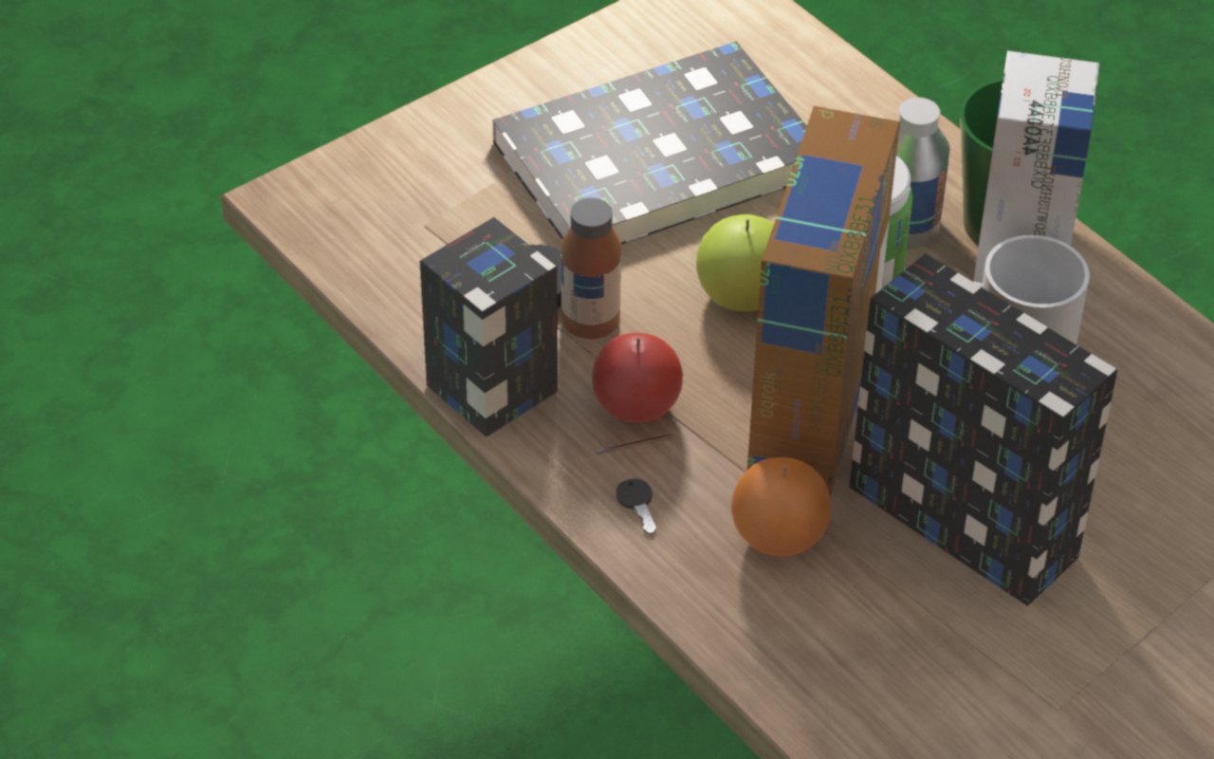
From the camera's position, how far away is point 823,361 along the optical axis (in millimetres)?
1831

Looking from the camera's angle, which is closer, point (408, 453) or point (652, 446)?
point (652, 446)

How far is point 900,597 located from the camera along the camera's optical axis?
1.87 meters

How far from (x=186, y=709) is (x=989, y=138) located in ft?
3.20

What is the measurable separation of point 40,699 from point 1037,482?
1.17 metres

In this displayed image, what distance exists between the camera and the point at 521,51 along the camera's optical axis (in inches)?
88.93

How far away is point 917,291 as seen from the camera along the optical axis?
70.83 inches

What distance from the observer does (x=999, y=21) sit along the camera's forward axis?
3.30 metres

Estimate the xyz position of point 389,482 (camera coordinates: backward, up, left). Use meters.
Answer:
(-2.782, -0.104, 0.220)

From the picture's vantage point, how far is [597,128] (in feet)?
7.07

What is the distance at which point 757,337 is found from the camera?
1.83m

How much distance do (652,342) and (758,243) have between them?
0.405 ft

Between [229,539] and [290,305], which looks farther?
[290,305]

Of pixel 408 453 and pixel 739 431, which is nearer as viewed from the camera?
pixel 739 431

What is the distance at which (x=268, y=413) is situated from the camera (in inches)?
112.05

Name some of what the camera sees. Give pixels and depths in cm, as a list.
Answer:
- book [656,143]: 214.4 cm
- box [489,325]: 188.6 cm

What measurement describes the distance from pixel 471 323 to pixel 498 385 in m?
0.06

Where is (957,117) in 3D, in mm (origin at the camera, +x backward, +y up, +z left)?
(-3176, 303, -405)
